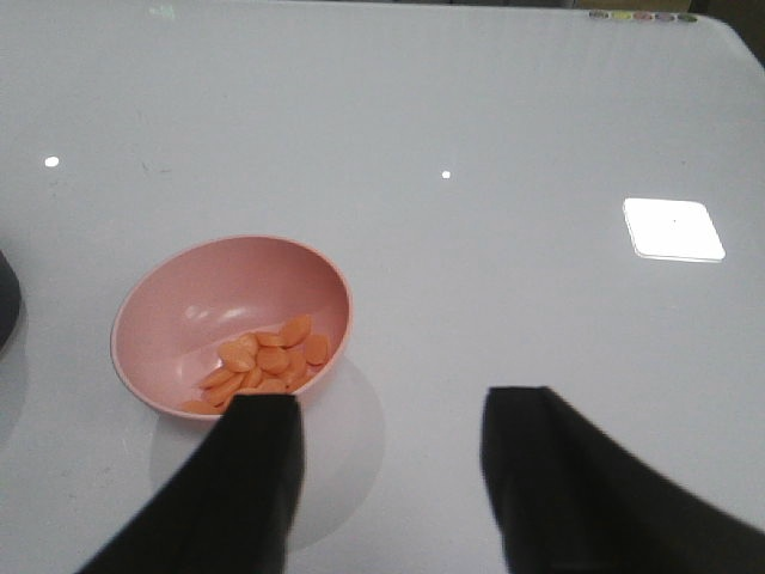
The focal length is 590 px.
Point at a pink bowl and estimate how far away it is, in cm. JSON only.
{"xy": [227, 287], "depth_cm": 39.7}
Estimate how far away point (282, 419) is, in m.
0.102
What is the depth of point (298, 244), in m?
0.380
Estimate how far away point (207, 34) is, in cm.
71.9
